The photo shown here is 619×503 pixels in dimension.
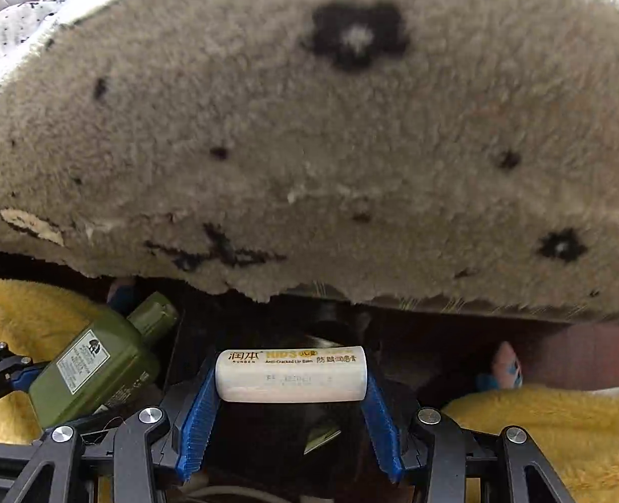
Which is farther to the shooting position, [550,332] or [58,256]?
[550,332]

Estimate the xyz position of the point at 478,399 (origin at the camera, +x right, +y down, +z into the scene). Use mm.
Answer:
(175, 144, 256)

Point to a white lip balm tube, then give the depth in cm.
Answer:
[290, 376], 9.9 cm

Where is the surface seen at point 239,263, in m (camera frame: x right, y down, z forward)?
(-0.043, 0.007, 0.188)

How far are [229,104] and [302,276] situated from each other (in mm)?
118

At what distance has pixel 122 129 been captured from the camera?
0.107 m

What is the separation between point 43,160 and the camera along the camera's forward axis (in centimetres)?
12.6

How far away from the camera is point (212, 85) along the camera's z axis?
0.091 meters

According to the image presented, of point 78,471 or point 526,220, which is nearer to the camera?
point 78,471

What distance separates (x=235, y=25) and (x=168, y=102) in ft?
0.127

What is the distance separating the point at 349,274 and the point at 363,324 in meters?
0.109

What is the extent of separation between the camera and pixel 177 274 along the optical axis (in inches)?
9.09

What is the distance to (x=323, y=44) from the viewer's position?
0.077 m

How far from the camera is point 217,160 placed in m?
0.117

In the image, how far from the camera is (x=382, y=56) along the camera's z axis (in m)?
0.075

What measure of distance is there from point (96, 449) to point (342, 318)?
0.780 ft

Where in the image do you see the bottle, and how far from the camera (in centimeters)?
(101, 363), 12.3 centimeters

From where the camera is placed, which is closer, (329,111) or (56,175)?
(329,111)

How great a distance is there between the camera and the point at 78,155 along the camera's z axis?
4.75 inches
